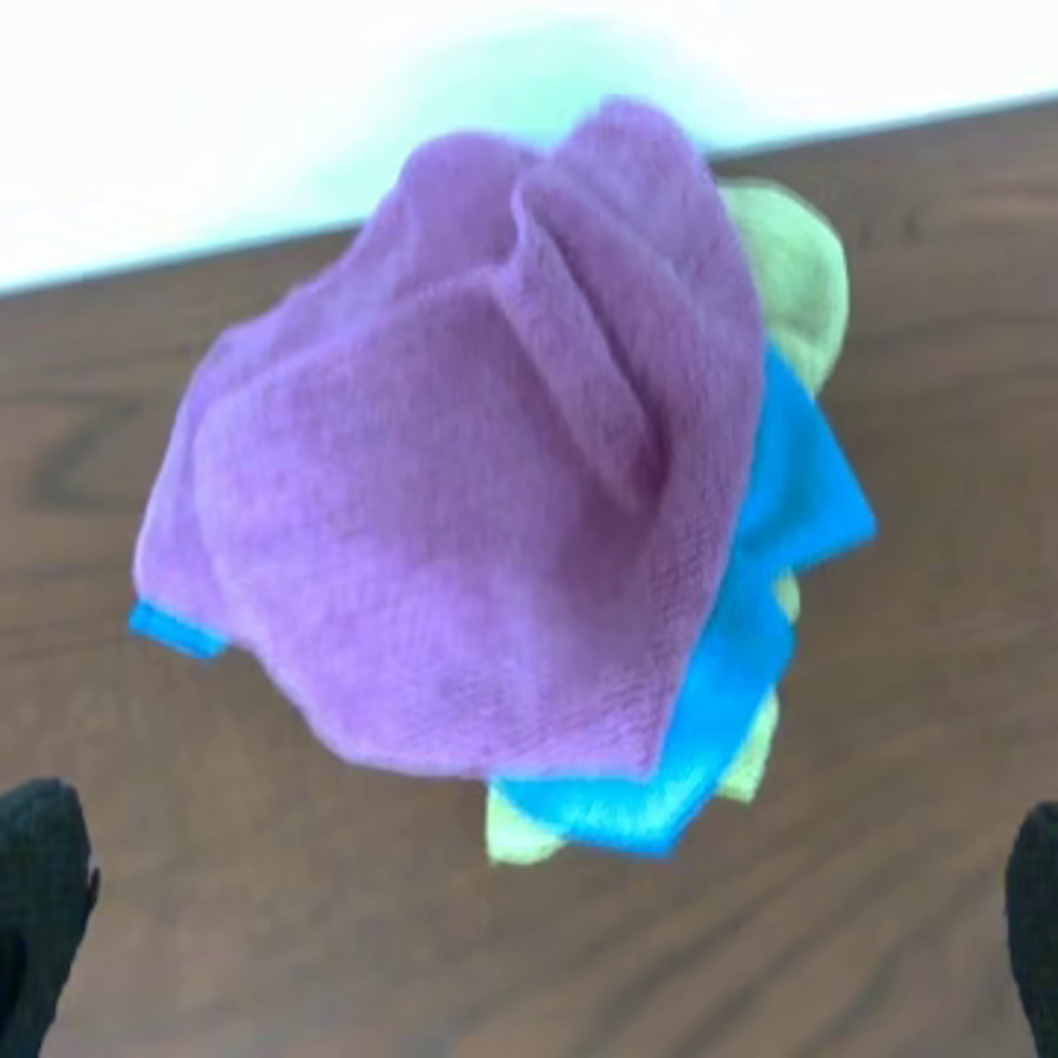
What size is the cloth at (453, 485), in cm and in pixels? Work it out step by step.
Actual size ≈ 20.1 cm
Opposite edges: (361, 763), (570, 135)
Apparent size = √((570 - 361)² + (763 - 135)²) = 662 px
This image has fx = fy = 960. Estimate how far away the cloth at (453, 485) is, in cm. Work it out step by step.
Distance = focal length × actual size / apparent size = 960 × 20.1 / 662 = 29.1 cm
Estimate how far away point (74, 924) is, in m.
0.094
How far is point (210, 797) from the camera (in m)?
0.314
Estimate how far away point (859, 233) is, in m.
0.414
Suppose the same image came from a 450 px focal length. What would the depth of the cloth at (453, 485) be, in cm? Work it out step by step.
Distance = focal length × actual size / apparent size = 450 × 20.1 / 662 = 13.7 cm
